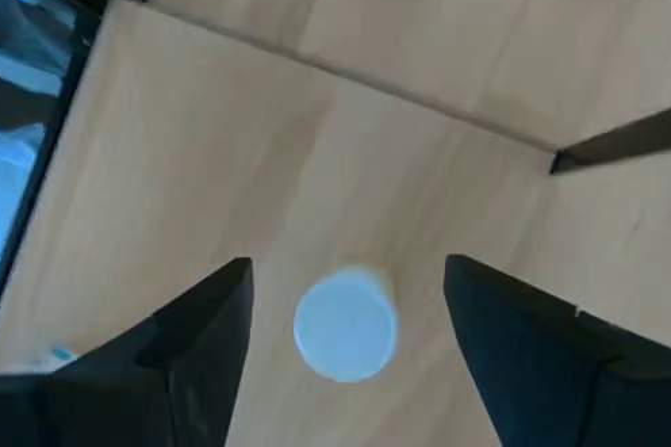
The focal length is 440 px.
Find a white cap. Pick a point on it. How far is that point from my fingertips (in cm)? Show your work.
Where the fingertips would meet: pixel (355, 275), depth ≈ 10.9 cm
White cap: pixel (346, 312), depth ≈ 10.9 cm
Ahead = object depth - fingertip depth = 10.9 - 10.9 = 0.0 cm
Right of the fingertips ≈ -0.2 cm
Down from the fingertips ≈ 0.9 cm
Distance = sqrt(ahead^2 + right^2 + down^2) = sqrt(0.0^2 + (-0.2)^2 + 0.9^2) = 0.9 cm
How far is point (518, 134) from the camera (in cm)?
19.8
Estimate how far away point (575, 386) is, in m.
0.063
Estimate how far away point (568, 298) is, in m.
0.192
